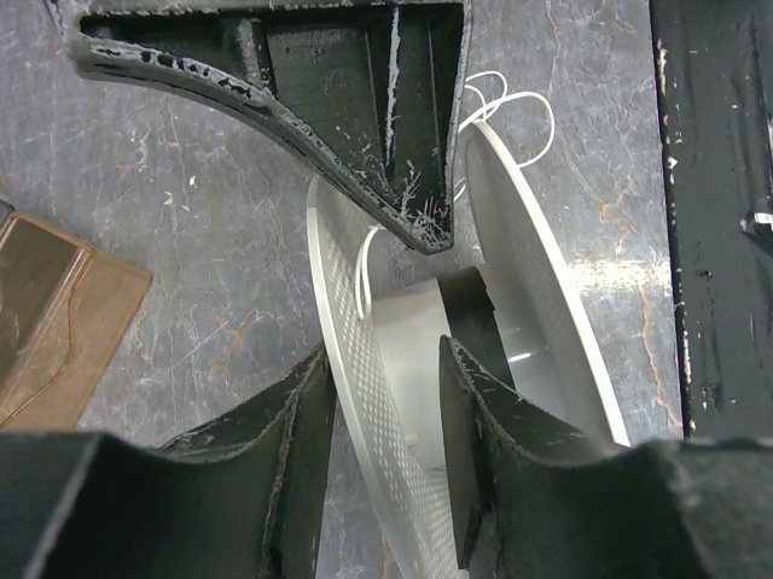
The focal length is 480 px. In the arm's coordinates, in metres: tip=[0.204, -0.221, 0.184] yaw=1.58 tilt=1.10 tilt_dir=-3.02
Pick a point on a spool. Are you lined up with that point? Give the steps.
Spool: pixel (517, 222)
Where the gripper would land, going straight down: (408, 360)
Gap right in the image: about 0.042 m
Gap up in the image: about 0.038 m
Image right, in the arm's axes = (cos(yaw), sin(yaw)) = (cos(1.58), sin(1.58)) = (-0.009, 1.000)
Image up, in the arm's axes = (-sin(yaw), cos(yaw)) = (-1.000, -0.009)
Move = gap right * image right + gap up * image up = 0.042 * (-0.009, 1.000) + 0.038 * (-1.000, -0.009) = (-0.038, 0.042) m
Target = tip + move = (0.204, -0.221) + (-0.038, 0.042) = (0.166, -0.179) m
Length of the move = sqrt((-0.038)^2 + 0.042^2) = 0.057 m
Lined up (within 0.02 m)? 0.057 >= 0.02, so no
